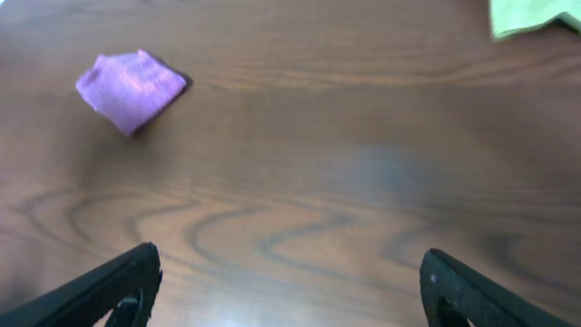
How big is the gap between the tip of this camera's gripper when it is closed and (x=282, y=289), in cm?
23.9

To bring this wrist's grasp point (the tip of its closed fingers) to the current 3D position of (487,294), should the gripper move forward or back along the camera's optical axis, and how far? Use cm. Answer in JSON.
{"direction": "back", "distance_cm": 3.0}

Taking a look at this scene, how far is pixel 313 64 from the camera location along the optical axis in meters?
0.44

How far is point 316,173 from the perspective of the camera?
0.36m

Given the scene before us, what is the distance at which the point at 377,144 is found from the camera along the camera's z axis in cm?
35.7

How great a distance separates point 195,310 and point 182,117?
27.2 cm

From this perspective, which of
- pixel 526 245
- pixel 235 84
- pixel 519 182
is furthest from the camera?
pixel 235 84

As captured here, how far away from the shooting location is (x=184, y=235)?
366 mm

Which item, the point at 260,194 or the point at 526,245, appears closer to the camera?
the point at 526,245

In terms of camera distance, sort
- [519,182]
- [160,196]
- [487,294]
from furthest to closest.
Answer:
[160,196], [519,182], [487,294]

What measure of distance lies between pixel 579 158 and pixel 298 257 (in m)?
0.31

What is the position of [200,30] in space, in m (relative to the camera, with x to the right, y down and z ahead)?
(-0.160, -0.240, 0.534)

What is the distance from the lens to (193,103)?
1.511 feet

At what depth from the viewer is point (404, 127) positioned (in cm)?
35.8

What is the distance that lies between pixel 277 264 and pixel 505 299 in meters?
0.28

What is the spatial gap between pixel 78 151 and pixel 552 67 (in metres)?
0.68

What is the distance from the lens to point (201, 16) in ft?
1.80

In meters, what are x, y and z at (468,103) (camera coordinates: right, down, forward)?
(0.218, -0.071, 0.351)

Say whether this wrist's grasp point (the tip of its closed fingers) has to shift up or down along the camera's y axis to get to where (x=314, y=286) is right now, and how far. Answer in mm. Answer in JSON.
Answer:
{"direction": "down", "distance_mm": 95}

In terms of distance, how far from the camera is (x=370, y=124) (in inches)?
14.59

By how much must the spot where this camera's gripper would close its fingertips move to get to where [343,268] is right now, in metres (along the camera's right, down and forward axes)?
(0.058, 0.076, 0.211)

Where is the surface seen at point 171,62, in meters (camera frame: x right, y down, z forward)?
(-0.205, -0.176, 0.516)

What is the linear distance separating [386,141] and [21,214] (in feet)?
1.79

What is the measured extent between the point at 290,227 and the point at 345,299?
0.308 ft

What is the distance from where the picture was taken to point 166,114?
46.3 centimetres

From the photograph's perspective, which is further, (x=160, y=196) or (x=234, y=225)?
(x=160, y=196)
